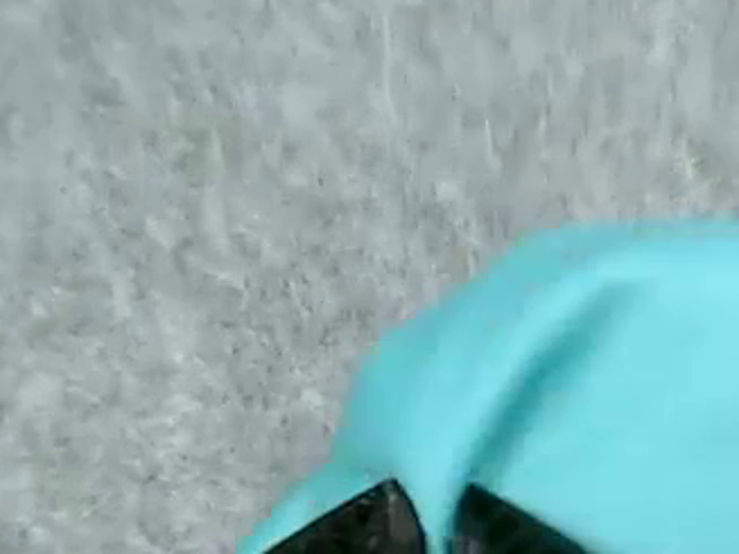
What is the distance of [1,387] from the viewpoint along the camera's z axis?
0.16 metres

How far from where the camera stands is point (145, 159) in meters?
0.17

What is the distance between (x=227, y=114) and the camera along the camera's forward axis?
6.53 inches

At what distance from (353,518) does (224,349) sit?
0.147ft

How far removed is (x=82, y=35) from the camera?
0.17 metres

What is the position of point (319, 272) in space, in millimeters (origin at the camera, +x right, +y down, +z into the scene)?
(-8, -1, 159)

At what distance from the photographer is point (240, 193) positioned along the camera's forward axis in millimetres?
163

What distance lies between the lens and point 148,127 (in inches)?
6.57

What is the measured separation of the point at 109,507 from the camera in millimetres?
156

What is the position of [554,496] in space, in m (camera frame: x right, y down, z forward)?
(0.025, 0.029, 0.134)

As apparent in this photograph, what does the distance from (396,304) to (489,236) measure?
18mm

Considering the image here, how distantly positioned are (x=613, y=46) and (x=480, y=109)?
2.3cm

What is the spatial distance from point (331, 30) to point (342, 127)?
0.63 inches

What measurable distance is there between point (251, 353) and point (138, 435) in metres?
0.02

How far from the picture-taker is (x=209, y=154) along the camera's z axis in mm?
165

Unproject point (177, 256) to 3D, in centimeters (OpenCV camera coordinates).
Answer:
(-2.9, -0.3, 16.2)

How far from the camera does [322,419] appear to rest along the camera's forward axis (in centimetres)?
15.4
